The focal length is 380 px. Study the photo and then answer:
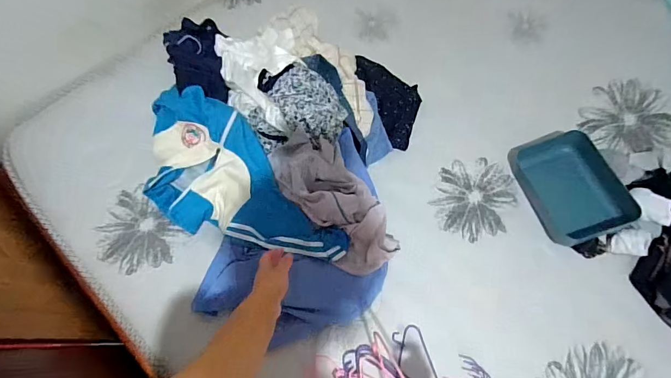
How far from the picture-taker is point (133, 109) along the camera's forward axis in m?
1.059

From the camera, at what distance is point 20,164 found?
90.8 cm

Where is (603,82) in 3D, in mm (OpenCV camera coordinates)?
(755, -299, 1087)

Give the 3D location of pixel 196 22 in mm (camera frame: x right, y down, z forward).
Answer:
(-372, -444, 1040)

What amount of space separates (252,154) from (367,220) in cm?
29.8

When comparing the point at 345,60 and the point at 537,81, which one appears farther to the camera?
the point at 537,81

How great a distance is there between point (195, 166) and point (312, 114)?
1.009ft

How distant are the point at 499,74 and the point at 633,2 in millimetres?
464

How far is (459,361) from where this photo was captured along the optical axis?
793mm

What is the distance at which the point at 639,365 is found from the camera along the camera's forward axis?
797mm

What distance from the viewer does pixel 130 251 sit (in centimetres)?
84.7

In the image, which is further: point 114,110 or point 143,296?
point 114,110

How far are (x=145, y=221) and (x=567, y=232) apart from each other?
3.160 feet

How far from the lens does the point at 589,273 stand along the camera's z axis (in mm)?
869

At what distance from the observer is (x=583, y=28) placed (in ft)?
3.731

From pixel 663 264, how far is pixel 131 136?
4.460 ft

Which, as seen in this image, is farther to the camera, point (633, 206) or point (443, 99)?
point (443, 99)

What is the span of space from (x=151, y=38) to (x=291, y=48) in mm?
387

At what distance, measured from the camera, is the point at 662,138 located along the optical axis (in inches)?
39.53

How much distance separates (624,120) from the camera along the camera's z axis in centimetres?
103.5

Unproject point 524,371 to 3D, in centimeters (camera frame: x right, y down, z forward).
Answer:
(40.0, 38.5, 79.2)

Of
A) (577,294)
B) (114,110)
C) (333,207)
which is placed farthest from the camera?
(114,110)

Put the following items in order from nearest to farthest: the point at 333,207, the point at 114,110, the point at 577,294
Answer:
1. the point at 333,207
2. the point at 577,294
3. the point at 114,110
